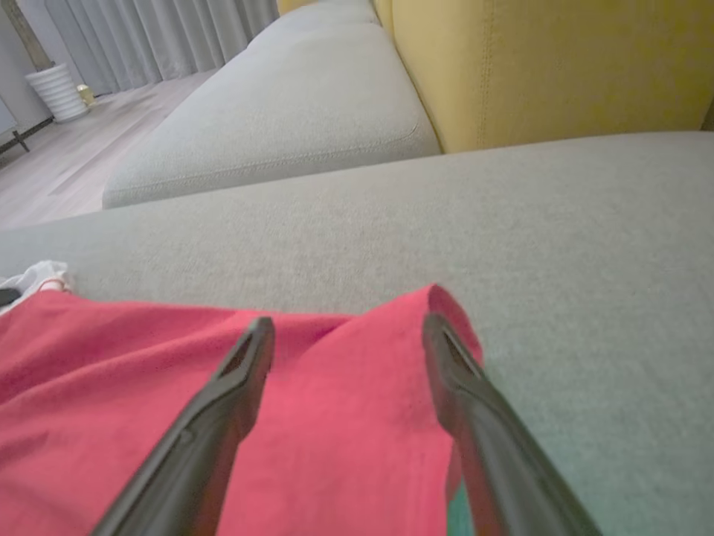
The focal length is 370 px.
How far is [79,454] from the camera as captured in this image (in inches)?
6.06

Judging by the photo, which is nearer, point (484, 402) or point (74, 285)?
point (484, 402)

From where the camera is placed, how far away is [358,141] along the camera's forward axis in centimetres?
54.4

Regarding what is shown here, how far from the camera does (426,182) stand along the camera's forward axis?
0.33m

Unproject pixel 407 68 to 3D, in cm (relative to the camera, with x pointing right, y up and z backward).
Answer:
(12.1, 47.4, -91.4)

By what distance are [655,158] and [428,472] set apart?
0.34 m

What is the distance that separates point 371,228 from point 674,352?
7.33 inches

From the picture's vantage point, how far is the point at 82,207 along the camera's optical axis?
142.8cm

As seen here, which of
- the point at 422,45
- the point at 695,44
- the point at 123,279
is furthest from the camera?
the point at 422,45

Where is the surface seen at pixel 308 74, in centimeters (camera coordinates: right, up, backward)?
(-9.9, 38.8, -76.4)

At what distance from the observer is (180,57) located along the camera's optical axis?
334.8 centimetres

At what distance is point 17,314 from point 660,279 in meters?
0.38

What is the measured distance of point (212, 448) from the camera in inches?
2.64

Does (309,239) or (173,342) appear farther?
(309,239)

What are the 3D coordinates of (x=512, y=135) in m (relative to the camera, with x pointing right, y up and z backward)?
(0.194, 0.165, -0.478)

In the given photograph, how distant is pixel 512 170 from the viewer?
0.32 m

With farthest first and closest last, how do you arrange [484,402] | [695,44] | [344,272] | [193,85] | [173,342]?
[193,85]
[695,44]
[344,272]
[173,342]
[484,402]

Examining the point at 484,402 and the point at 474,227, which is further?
the point at 474,227

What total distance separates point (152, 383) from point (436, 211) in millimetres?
219

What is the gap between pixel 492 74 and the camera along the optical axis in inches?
17.59

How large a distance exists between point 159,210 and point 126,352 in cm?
22.2

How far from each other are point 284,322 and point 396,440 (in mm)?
81

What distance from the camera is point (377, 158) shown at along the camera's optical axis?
541 millimetres
